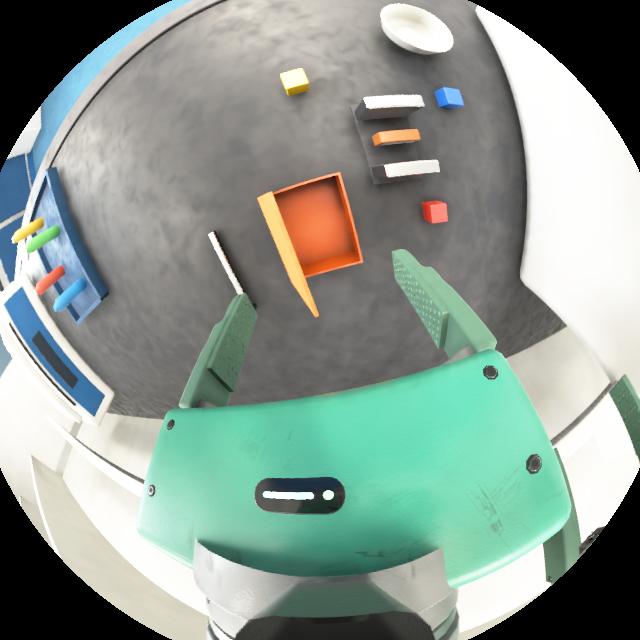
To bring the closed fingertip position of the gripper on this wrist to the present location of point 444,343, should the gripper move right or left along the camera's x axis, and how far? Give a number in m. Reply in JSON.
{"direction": "right", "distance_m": 0.057}

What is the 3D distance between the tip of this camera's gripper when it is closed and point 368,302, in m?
0.264

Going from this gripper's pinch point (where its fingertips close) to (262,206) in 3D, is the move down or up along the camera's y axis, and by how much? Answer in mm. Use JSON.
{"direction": "up", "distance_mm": 109}

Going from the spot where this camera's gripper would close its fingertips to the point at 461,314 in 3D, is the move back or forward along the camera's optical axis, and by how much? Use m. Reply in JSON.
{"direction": "back", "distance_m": 0.075}

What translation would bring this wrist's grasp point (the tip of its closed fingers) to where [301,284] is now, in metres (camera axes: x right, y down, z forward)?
(-0.018, -0.011, 0.066)

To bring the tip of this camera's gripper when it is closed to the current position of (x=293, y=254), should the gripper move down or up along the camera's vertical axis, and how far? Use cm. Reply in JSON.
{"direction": "up", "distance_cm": 3.4}

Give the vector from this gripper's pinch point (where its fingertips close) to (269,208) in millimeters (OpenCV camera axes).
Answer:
(-46, -79, 29)

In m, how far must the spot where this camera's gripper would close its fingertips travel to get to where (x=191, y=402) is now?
0.107

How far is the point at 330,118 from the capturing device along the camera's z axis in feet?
0.654

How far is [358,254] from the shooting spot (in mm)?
295

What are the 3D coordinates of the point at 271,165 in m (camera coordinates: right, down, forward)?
(-0.069, -0.220, 0.242)

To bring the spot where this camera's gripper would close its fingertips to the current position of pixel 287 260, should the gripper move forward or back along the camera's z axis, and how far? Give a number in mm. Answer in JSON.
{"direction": "forward", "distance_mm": 86}

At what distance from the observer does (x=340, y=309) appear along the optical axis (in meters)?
0.401

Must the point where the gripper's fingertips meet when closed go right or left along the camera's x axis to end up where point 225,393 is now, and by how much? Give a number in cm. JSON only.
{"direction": "left", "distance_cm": 5.0}

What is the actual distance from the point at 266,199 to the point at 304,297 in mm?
115

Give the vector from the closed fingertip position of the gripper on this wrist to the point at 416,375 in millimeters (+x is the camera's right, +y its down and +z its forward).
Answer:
(23, 38, -98)

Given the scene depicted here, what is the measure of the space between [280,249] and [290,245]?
0.076m

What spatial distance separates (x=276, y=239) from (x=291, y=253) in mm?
73

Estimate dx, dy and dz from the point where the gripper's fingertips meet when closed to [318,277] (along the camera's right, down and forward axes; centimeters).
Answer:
(-0.2, -4.8, 21.4)

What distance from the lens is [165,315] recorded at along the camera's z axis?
0.397 metres
